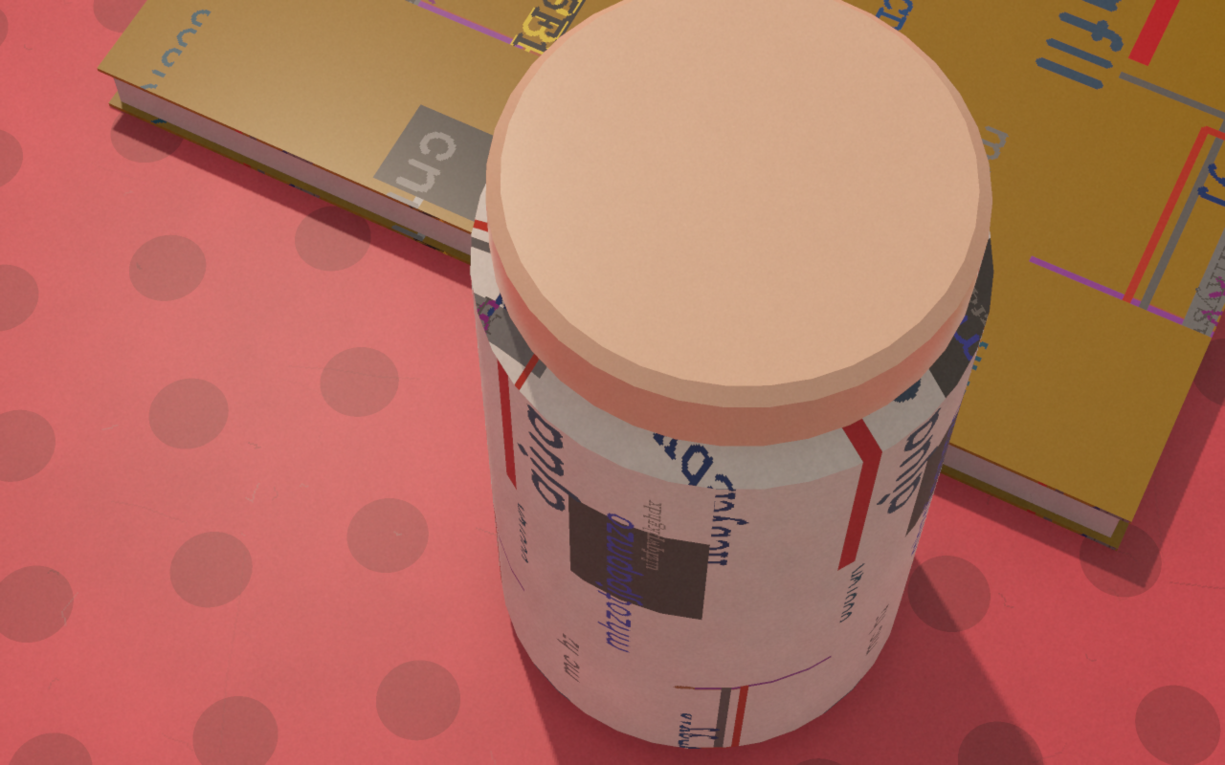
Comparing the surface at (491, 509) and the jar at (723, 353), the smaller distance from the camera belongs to the jar at (723, 353).
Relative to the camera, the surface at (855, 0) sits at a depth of 460 millimetres.
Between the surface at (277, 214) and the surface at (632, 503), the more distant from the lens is the surface at (277, 214).
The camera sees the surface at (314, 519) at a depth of 420 millimetres.
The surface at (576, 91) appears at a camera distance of 305 millimetres.
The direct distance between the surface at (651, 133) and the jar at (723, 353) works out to 34 millimetres.
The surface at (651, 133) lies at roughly 302 millimetres from the camera.
